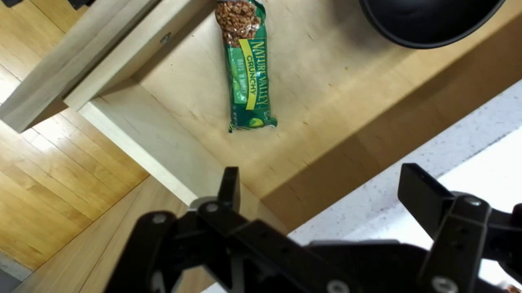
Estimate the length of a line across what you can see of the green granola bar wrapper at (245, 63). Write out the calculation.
Real size ≈ 3.8 cm
Edge pixels: (226, 65), (266, 61)
Size in the image = √((266 − 226)² + (65 − 61)²) = 40 px
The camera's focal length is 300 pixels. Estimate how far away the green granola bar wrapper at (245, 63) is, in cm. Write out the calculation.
Depth = focal length × real size / size in the image = 300 × 3.8 / 40 = 28.5 cm
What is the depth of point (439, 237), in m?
0.086
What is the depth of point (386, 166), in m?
0.352
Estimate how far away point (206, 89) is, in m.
0.308
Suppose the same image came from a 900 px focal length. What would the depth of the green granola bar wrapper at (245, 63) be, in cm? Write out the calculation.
Depth = focal length × real size / size in the image = 900 × 3.8 / 40 = 85.5 cm
